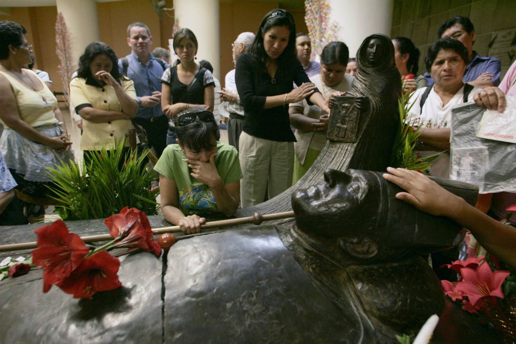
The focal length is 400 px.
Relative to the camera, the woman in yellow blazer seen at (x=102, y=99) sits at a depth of 2.84 m.
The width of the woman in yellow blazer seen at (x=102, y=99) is 0.46 m.
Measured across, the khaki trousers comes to 0.35 m.
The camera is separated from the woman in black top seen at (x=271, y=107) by 2.47 m.
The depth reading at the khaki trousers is 2.65 m.
